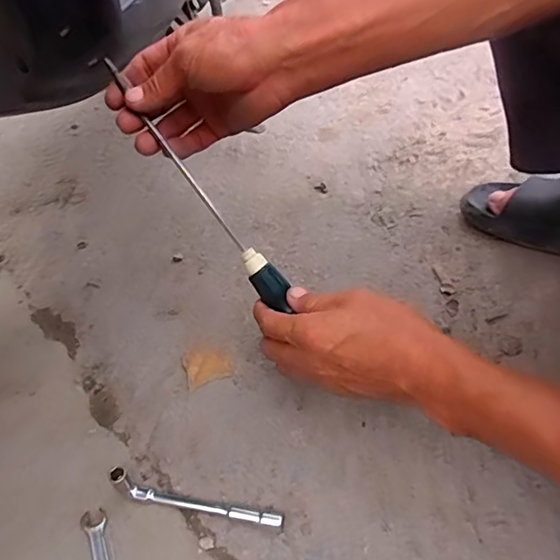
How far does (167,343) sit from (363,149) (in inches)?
18.69

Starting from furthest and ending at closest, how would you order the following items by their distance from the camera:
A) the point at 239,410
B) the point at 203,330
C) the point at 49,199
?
the point at 49,199 → the point at 203,330 → the point at 239,410

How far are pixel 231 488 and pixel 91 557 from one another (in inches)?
4.50

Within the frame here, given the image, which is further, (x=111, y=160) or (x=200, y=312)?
(x=111, y=160)

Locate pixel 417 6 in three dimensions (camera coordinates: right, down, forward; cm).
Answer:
(8.7, -17.5, 34.7)

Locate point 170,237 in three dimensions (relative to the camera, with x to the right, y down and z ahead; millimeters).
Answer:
(-143, -54, 638)

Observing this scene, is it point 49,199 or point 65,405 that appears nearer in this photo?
point 65,405

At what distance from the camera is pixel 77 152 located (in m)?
0.834

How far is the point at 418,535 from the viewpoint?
0.353 metres

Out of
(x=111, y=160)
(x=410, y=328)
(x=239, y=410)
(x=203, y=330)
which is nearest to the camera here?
(x=410, y=328)

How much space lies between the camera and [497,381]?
308 millimetres

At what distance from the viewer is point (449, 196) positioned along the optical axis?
2.359ft

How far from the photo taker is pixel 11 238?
658 millimetres

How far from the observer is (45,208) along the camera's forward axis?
702 mm

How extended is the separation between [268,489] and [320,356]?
0.382 ft

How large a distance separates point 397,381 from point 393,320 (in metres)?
0.043

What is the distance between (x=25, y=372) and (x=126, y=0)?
35.3cm

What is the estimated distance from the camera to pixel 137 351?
1.603ft

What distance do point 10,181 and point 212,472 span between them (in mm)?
627

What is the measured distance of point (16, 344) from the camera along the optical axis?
1.668 feet

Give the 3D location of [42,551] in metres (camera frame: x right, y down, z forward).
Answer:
(-0.177, 0.203, 0.341)

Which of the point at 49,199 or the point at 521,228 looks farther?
the point at 49,199

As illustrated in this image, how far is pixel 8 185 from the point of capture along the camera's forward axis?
76.7 centimetres
